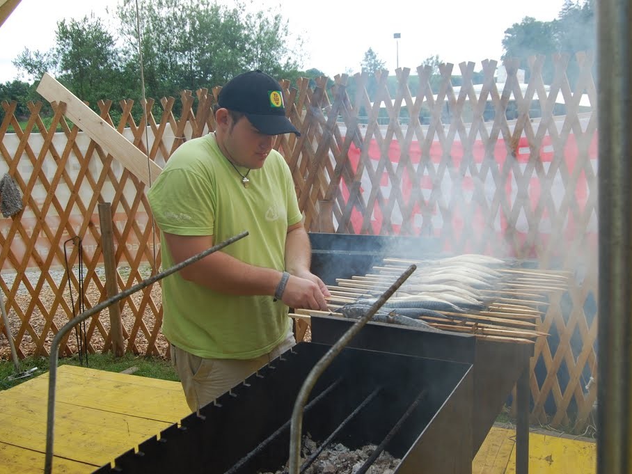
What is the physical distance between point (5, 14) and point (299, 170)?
7.66 ft

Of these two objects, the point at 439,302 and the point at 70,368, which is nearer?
the point at 439,302

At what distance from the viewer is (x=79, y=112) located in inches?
186

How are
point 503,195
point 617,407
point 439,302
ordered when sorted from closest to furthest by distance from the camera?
point 617,407 < point 439,302 < point 503,195

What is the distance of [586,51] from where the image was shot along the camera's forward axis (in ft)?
10.8

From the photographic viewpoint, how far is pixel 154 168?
443 cm

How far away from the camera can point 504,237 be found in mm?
3792

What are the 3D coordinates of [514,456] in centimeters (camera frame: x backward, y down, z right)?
(-301, 122, 111)

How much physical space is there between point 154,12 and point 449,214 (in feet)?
79.4

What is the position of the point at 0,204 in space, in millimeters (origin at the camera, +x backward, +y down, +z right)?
(-4952, -297, -2864)

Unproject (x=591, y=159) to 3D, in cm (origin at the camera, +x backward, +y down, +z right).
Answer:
(-348, -50, 178)

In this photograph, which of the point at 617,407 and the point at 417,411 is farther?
the point at 417,411

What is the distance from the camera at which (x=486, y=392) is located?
1.75 metres

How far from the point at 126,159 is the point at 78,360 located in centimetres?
197

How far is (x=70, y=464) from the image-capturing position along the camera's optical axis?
113 inches

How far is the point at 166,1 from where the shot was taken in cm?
2443

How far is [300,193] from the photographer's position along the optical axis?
440 cm

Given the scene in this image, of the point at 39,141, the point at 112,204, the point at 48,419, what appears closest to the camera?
the point at 48,419

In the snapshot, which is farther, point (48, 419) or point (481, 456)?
point (481, 456)

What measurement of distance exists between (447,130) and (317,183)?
3.57 feet

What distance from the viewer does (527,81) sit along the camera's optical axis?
11.6 ft

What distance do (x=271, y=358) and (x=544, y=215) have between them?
235 cm

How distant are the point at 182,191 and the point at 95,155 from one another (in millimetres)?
3594
